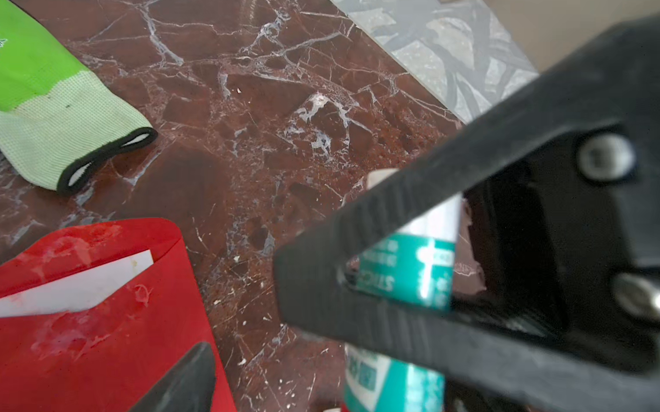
I'd like the distance from the camera to the spot at pixel (x=341, y=237).
Options: 1.1in | 0.5in | 5.1in | 2.4in
2.4in
Is the spot at pixel (x=217, y=239) more in the foreground than the glue stick near (x=409, y=274)?
Options: No | Yes
No
How far is the spot at pixel (x=621, y=377) to the spot at pixel (x=166, y=291)?
Options: 20.4in | 7.9in | 32.7in | 12.7in
7.9in
Quick one: how much further out is the spot at pixel (x=214, y=307) than the spot at pixel (x=355, y=386)?
Options: 4.9in | 7.8in
4.9in
How much farther from the camera is the spot at pixel (x=89, y=379) than the spot at pixel (x=621, y=377)?
Options: 18.7in | 4.2in | 8.9in
4.2in
